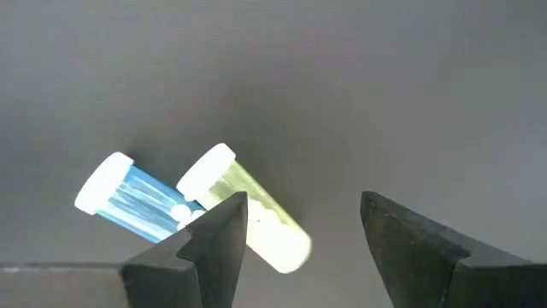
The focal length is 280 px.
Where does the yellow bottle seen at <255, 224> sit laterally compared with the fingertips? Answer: left: 1.9 centimeters
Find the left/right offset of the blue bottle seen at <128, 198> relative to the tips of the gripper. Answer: left: 7.2 centimeters
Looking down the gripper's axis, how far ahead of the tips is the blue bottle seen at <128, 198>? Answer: 0.6 centimeters
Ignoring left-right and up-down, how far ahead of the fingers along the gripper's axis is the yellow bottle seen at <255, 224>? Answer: 1.2 centimeters
